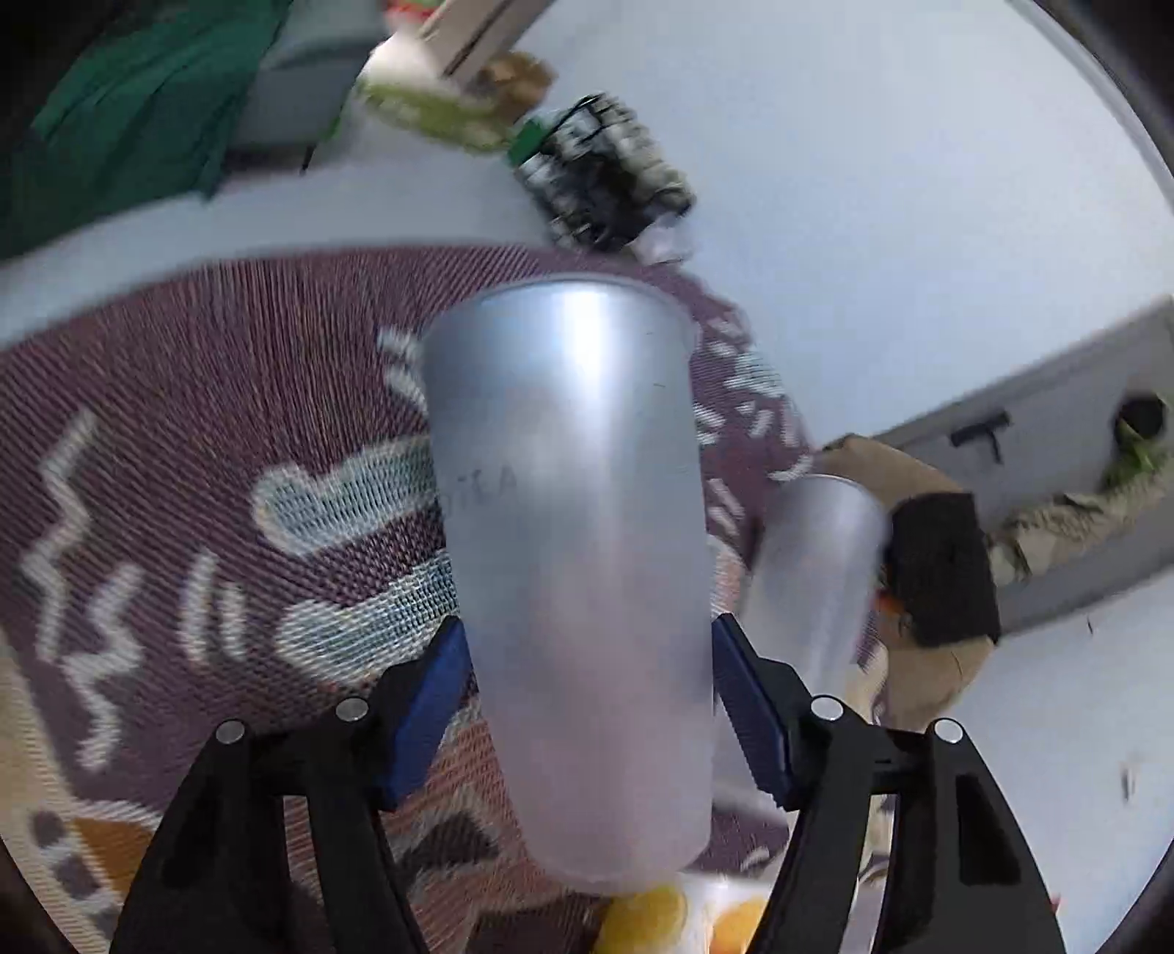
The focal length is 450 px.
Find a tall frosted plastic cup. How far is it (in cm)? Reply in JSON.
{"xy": [580, 558], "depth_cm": 9.4}
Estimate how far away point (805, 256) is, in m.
1.219
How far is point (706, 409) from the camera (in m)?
0.269
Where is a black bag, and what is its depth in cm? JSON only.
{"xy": [940, 573], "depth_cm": 64.1}
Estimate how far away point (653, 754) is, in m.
0.094
